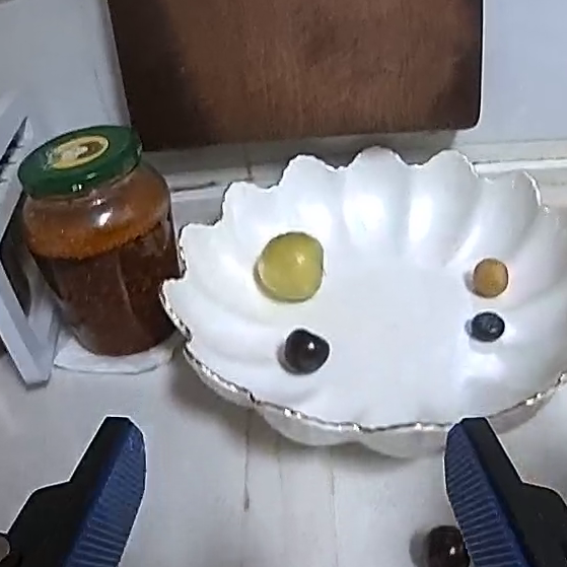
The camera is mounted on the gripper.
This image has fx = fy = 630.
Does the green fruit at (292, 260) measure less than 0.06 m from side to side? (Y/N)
Y
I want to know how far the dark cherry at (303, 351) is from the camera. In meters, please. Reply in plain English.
I'd estimate 0.382 m.
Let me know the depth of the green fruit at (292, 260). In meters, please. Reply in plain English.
I'd say 0.426 m.
